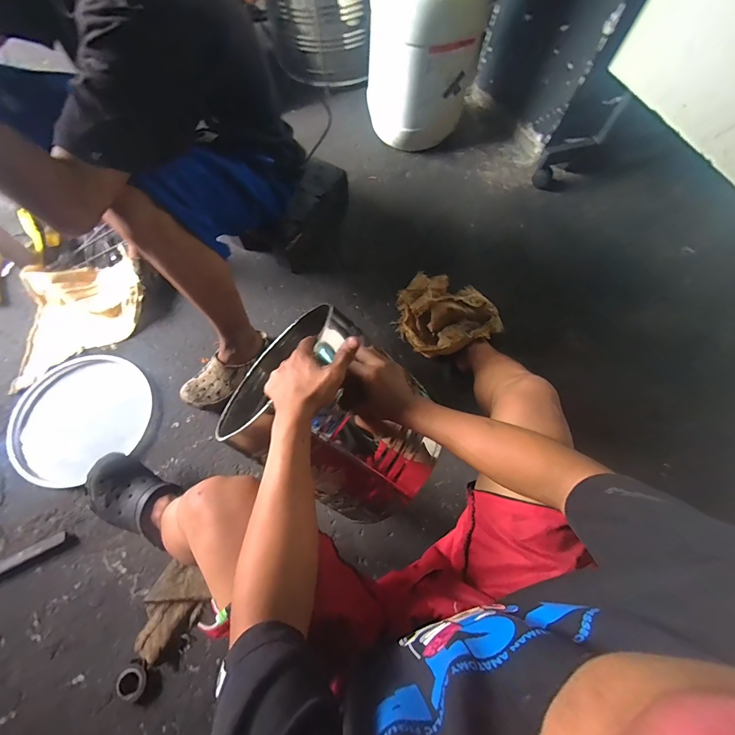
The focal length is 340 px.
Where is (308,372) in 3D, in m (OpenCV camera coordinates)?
(-0.072, 0.006, 0.413)

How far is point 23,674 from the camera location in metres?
0.643

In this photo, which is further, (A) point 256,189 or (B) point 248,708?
(A) point 256,189

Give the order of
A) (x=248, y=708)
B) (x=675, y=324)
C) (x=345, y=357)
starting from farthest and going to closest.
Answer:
(x=675, y=324) → (x=345, y=357) → (x=248, y=708)

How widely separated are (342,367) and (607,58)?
1.141 meters

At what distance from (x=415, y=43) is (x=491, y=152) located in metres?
0.451

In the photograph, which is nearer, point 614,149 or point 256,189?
point 256,189

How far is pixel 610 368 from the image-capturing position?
3.741 feet

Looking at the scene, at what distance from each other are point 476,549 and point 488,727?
30.4 cm

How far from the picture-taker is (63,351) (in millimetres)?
876

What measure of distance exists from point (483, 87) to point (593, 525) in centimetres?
151.7

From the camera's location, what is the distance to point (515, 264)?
3.750 feet

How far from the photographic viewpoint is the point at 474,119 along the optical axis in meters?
1.311

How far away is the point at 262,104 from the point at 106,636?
3.558ft

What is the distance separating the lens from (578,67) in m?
0.972

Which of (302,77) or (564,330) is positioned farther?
(302,77)

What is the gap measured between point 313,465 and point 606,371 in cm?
110.6

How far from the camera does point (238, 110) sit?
25.02 inches

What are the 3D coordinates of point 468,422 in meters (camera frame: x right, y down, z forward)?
(0.130, 0.071, 0.437)

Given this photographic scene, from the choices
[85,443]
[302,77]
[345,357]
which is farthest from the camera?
[302,77]

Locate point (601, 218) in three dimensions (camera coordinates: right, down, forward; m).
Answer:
(0.867, -0.551, 1.264)

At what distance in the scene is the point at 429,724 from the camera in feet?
0.694

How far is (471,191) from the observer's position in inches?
42.79
